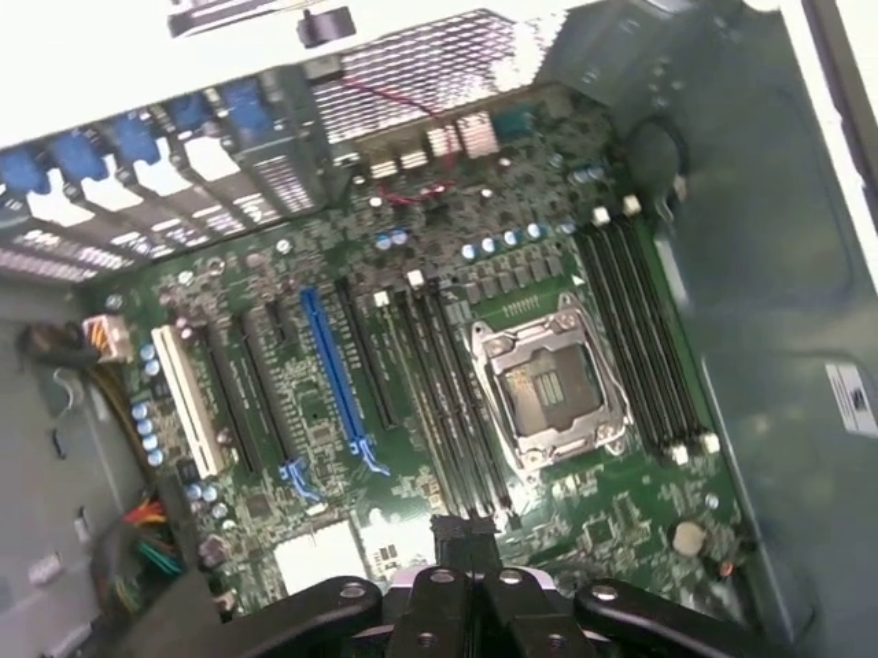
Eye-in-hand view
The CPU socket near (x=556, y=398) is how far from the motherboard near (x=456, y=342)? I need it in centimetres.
Somewhere around 7 centimetres.

